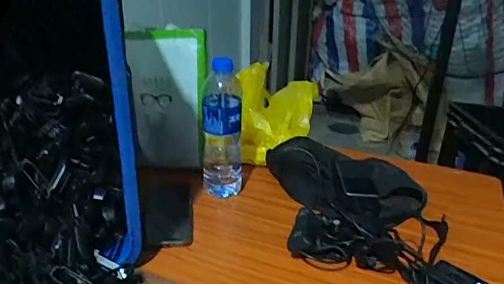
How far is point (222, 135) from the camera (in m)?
0.674
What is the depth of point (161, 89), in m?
0.767
